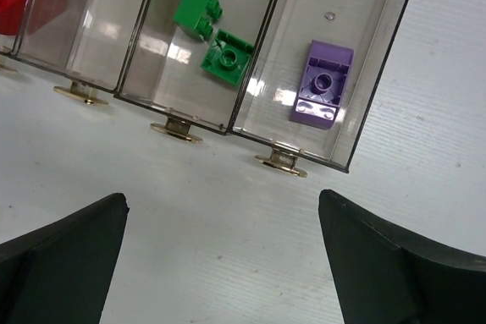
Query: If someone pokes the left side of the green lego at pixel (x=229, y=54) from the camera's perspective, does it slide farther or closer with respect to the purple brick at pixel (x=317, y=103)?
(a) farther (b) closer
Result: (b)
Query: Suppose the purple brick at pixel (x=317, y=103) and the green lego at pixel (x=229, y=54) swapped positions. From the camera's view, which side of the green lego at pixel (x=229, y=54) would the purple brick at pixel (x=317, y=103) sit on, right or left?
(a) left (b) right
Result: (a)
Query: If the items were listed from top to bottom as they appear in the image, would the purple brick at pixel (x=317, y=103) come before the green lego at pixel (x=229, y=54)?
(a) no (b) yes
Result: (a)
